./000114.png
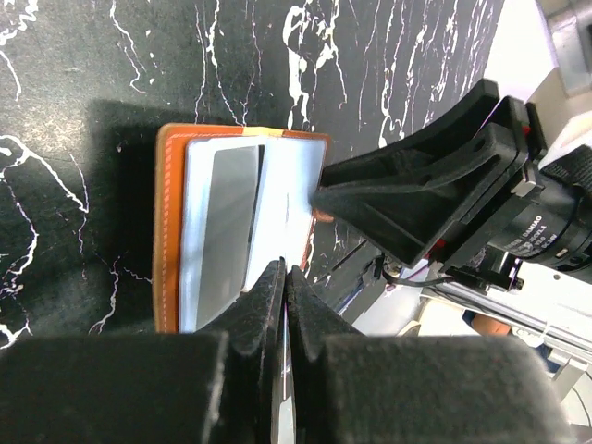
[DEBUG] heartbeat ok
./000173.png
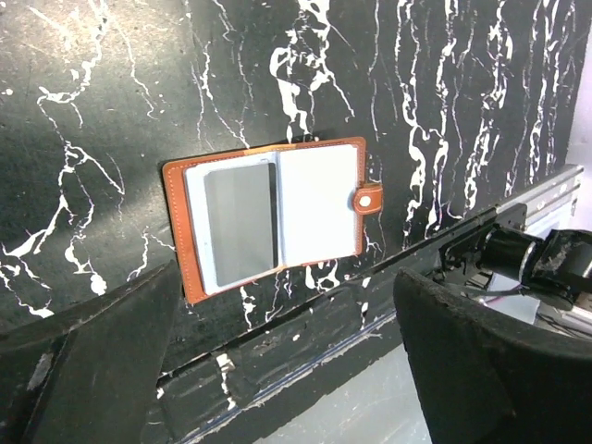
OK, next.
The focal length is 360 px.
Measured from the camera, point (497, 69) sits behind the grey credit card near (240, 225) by 0.15 m.
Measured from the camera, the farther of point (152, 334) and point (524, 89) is point (524, 89).
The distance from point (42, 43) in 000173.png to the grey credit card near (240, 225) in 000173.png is 0.15 m.
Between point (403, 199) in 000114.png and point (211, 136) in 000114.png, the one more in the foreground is point (211, 136) in 000114.png.
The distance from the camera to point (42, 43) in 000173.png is 0.18 m.
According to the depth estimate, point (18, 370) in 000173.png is 0.06 m from the camera.
